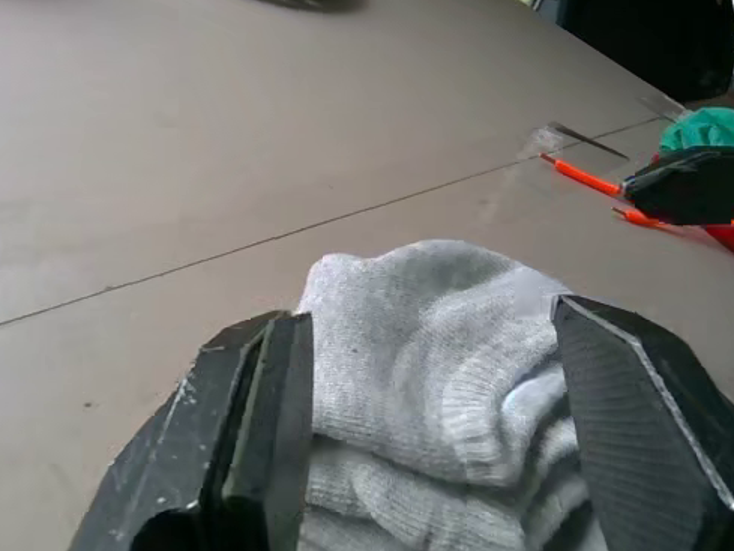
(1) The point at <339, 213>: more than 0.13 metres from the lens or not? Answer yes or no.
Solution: yes
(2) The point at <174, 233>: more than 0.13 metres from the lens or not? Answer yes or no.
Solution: yes
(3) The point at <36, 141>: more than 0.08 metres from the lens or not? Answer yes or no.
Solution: yes
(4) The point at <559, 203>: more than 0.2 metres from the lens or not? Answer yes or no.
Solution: yes
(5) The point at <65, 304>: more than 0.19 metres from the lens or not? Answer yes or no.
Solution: no
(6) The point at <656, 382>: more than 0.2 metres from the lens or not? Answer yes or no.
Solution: no
